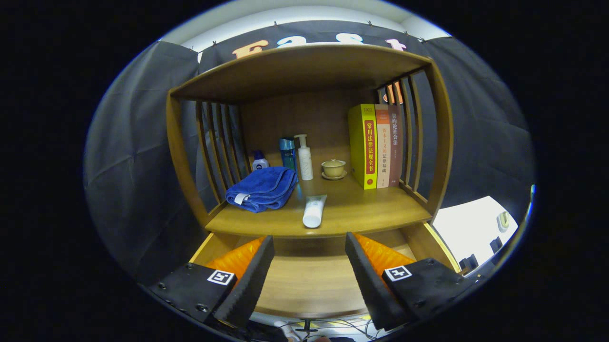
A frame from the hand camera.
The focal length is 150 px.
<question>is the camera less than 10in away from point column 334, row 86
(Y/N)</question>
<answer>N</answer>
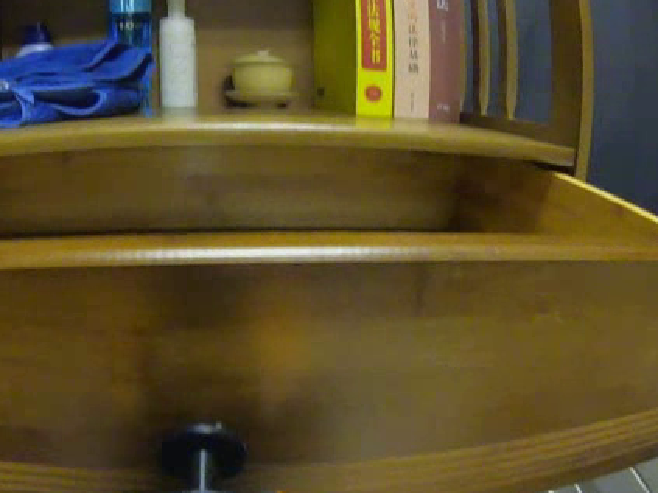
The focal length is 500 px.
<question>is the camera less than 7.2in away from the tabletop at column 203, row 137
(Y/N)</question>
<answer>N</answer>
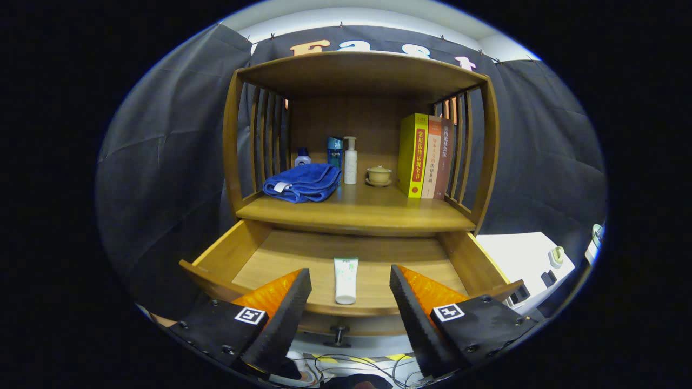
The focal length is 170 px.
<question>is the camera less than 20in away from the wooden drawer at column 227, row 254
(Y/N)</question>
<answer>Y</answer>
